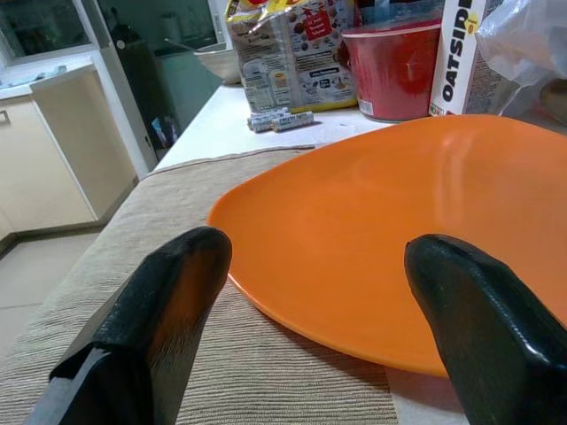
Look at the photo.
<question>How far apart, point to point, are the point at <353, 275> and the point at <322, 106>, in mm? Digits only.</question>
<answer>295</answer>
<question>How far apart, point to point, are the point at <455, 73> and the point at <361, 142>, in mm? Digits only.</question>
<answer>94</answer>
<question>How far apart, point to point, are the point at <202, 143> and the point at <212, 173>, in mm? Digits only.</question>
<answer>91</answer>
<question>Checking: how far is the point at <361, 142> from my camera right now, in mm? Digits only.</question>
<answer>288</answer>
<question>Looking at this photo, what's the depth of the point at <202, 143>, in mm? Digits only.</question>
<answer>392</answer>
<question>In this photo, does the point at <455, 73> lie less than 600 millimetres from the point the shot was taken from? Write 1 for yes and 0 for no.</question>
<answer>1</answer>
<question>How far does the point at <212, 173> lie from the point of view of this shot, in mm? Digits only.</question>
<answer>316</answer>
